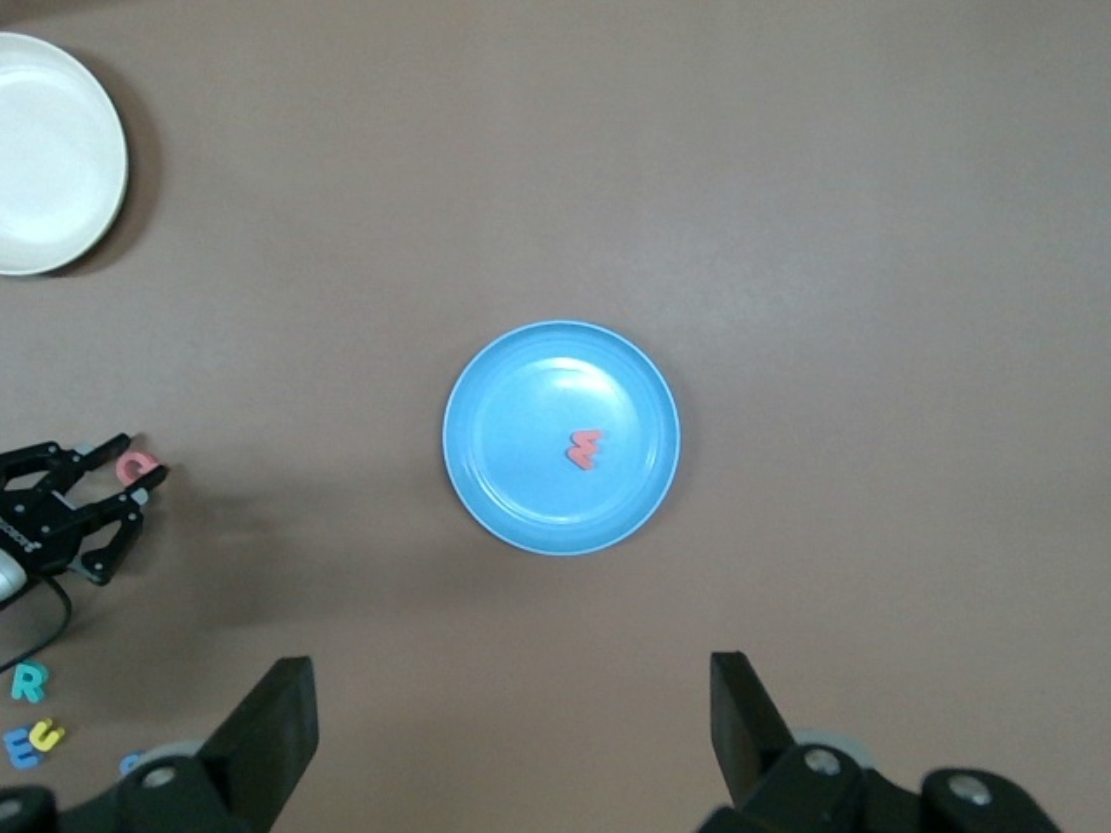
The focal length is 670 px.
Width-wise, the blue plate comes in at 198 millimeters.
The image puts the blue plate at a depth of 575 millimeters.
